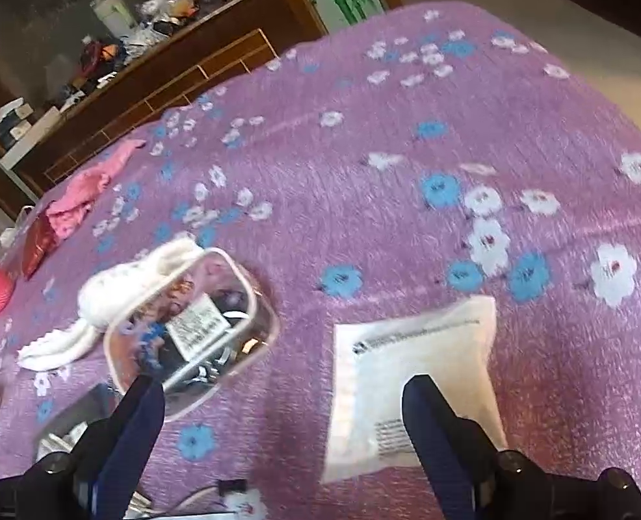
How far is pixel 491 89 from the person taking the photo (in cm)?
26.5

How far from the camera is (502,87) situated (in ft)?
0.850

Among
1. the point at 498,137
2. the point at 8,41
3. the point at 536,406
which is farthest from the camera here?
the point at 8,41

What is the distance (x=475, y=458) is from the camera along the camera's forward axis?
0.074 m

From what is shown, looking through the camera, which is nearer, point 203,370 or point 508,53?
point 203,370

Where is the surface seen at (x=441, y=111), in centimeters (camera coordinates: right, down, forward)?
(9.1, -11.0, 27.5)

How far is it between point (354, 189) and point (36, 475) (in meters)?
0.218

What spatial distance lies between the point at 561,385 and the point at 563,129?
6.22 inches

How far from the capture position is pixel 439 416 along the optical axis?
91mm

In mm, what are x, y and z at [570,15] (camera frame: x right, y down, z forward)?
(1593, -1519, 1778)

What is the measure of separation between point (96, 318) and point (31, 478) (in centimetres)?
22.7

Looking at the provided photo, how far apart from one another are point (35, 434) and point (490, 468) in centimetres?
32.7

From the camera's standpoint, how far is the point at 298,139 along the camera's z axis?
336 mm

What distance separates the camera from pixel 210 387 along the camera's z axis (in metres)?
0.195

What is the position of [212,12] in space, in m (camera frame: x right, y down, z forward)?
(-0.281, -0.690, 0.920)

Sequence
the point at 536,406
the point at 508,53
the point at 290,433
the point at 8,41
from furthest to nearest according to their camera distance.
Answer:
the point at 8,41, the point at 508,53, the point at 290,433, the point at 536,406

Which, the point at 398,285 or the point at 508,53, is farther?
the point at 508,53

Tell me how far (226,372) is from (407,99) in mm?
253

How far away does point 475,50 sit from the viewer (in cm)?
31.7

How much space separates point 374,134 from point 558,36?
222.5 cm

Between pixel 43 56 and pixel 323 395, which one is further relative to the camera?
pixel 43 56

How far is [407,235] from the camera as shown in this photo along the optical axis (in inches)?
8.30

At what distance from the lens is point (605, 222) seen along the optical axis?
149 mm
